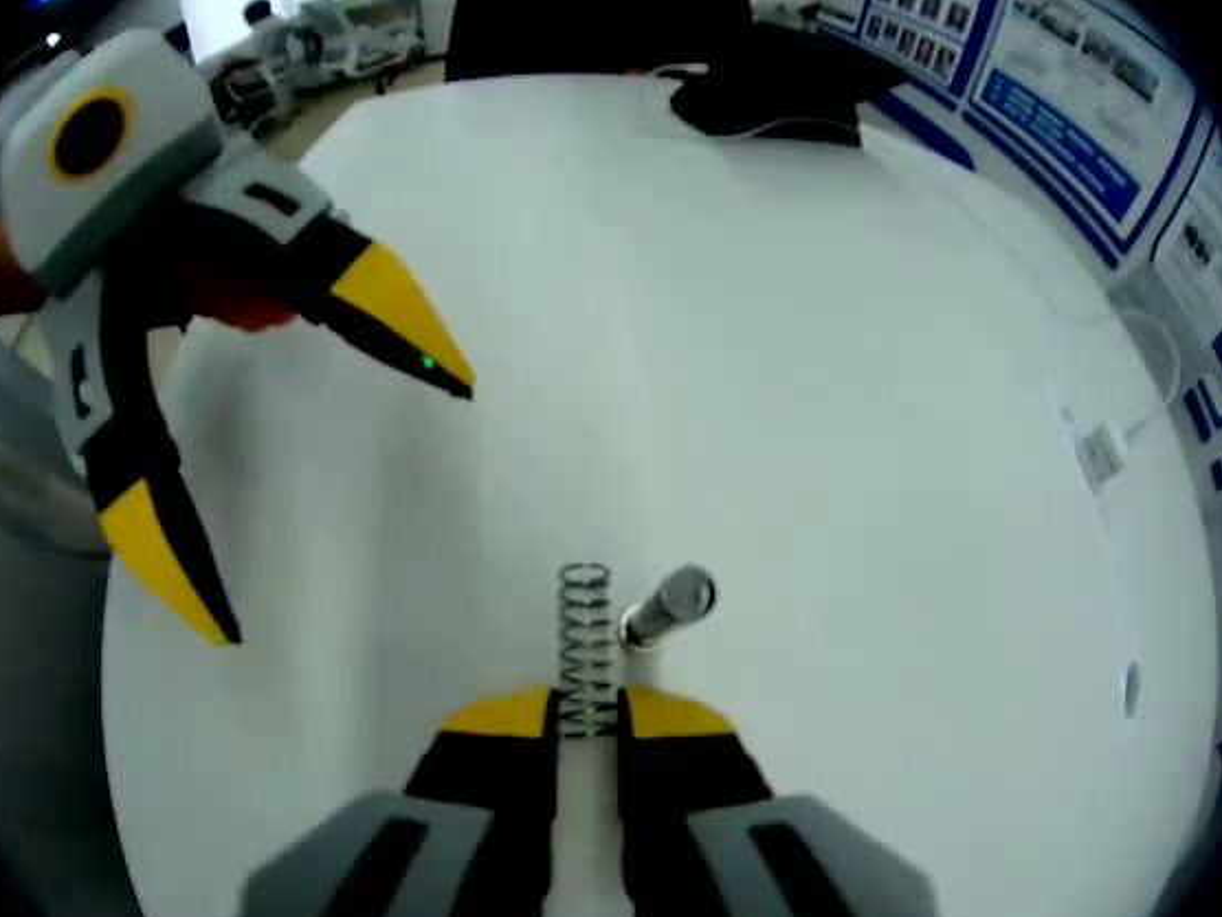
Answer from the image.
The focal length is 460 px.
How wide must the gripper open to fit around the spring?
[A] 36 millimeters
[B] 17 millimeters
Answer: [B] 17 millimeters
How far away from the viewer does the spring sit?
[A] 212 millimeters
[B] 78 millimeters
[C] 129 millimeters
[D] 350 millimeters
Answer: [C] 129 millimeters
